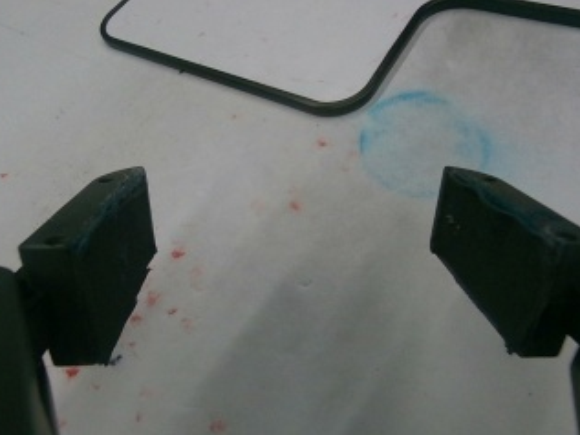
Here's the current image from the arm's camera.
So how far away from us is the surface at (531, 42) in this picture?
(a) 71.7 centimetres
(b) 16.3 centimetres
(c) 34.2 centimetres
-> (b)
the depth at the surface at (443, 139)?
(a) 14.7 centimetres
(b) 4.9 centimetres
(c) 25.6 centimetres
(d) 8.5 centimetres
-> (a)
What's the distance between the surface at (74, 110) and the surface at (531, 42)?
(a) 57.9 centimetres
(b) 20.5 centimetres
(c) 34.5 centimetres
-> (b)
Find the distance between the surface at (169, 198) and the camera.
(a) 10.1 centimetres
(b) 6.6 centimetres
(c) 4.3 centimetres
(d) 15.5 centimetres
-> (d)
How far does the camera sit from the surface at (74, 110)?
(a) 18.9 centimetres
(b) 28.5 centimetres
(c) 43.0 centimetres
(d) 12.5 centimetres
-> (a)
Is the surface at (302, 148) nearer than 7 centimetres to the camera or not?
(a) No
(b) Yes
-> (a)
